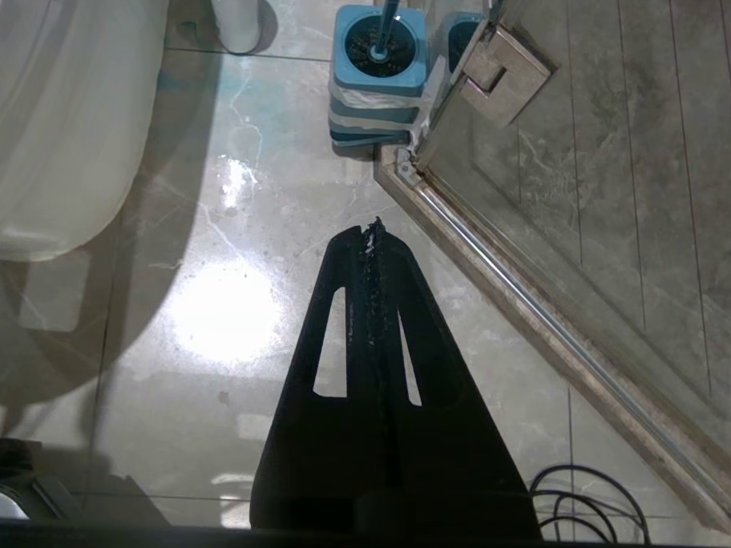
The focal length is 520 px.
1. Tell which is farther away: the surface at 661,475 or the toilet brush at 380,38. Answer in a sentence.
The surface at 661,475, it's more distant.
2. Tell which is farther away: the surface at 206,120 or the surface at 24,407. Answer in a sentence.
The surface at 206,120, it's more distant.
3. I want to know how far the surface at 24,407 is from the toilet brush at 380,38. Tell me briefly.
Close to 23.0 inches.
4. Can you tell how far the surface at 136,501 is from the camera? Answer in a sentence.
It's 22.8 inches away.
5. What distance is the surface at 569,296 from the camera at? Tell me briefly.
Roughly 24.1 inches.
